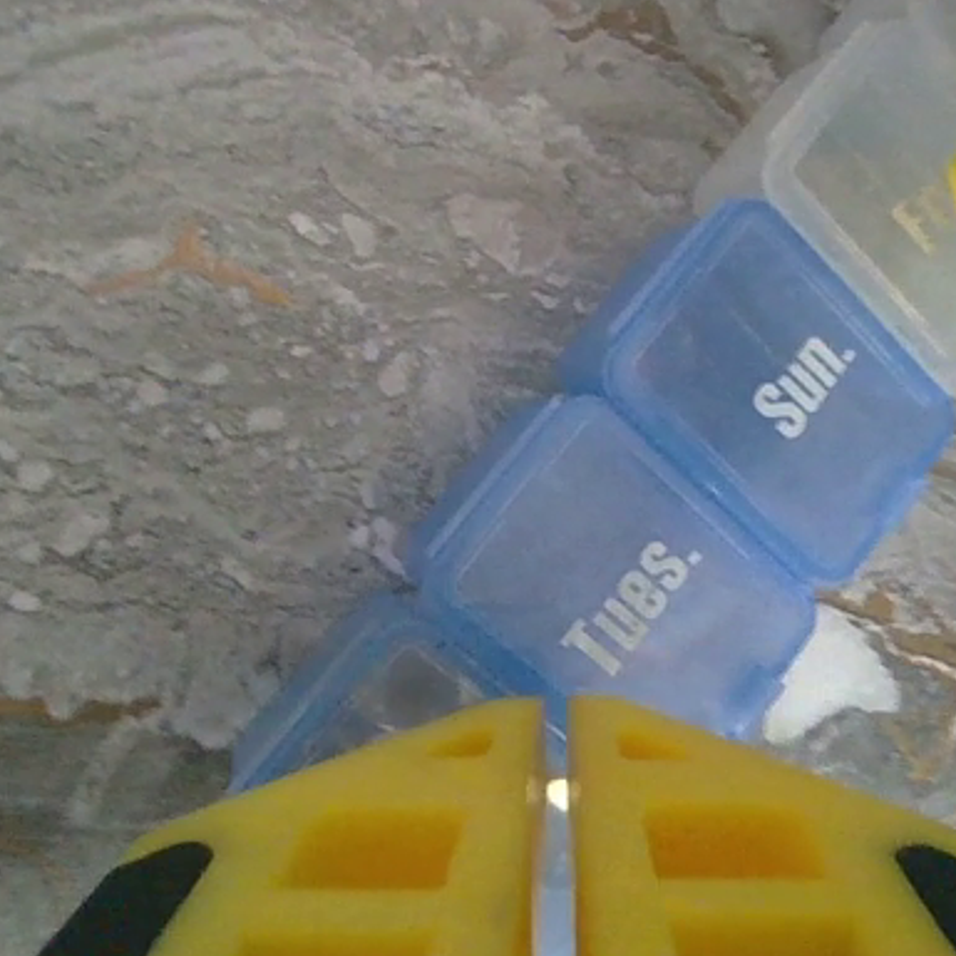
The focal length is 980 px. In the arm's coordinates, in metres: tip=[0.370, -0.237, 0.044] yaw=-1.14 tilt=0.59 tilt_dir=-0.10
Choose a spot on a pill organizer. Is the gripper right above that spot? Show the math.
Pill organizer: pixel (726, 458)
Where the gripper would land: (480, 681)
Offset right in the picture ≈ 0.021 m
Offset up in the picture ≈ 0.028 m
Picture right, in the arm's axes = (cos(yaw), sin(yaw)) = (cos(-1.14), sin(-1.14)) = (0.418, -0.909)
Picture up, in the arm's axes = (-sin(yaw), cos(yaw)) = (0.909, 0.418)
Move = offset right * picture right + offset up * picture up = 0.021 * (0.418, -0.909) + 0.028 * (0.909, 0.418) = (0.034, -0.007) m
Target = tip + move = (0.370, -0.237) + (0.034, -0.007) = (0.404, -0.244) m
Distance to move = sqrt(0.034^2 + (-0.007)^2) = 0.035 m
Lined up (within 0.02 m)? 0.035 >= 0.02, so no
